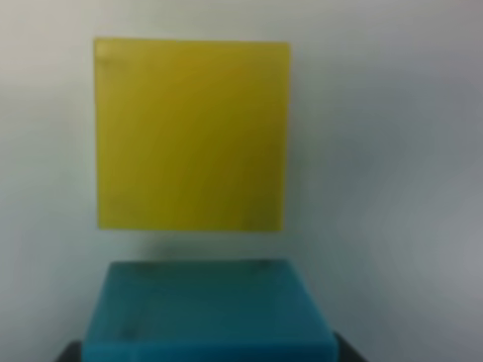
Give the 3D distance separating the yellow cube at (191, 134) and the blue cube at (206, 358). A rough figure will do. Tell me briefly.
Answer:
I'd say 2 inches.
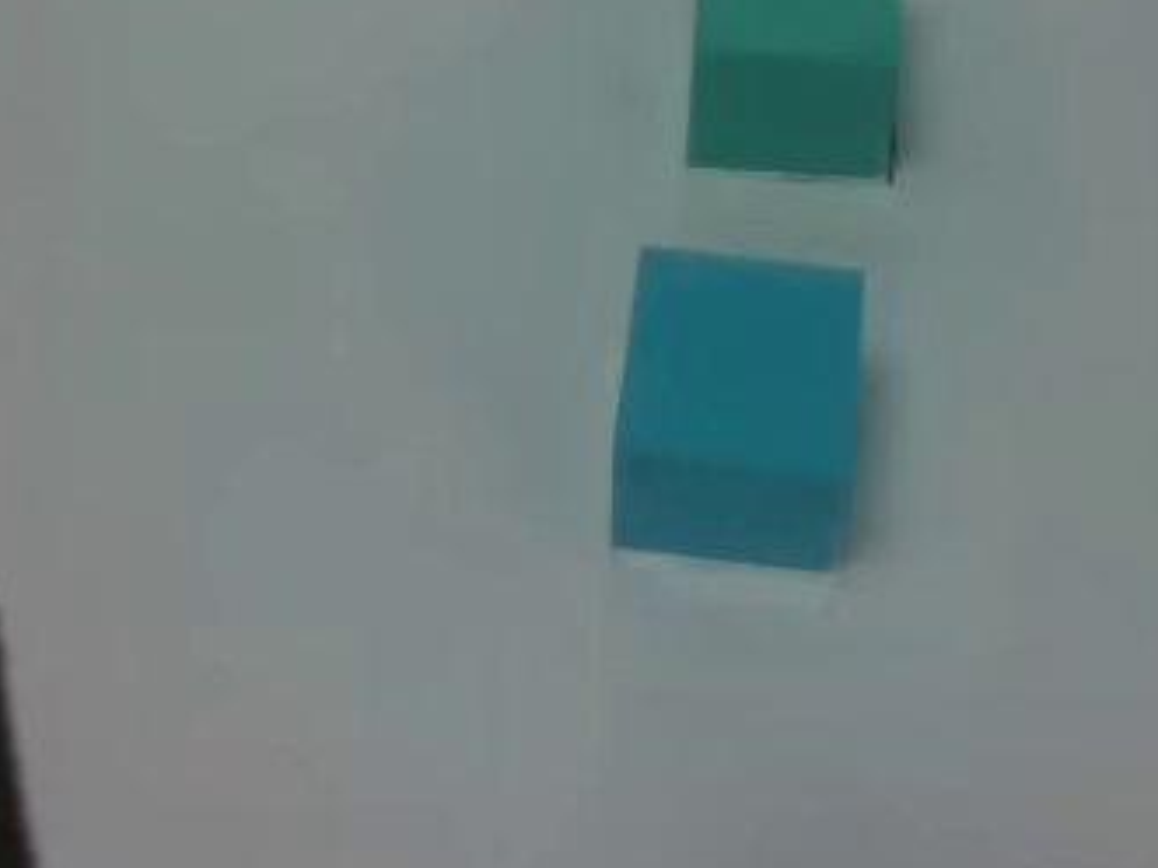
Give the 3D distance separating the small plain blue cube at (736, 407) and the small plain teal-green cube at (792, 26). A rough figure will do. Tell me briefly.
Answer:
I'd say 3 inches.
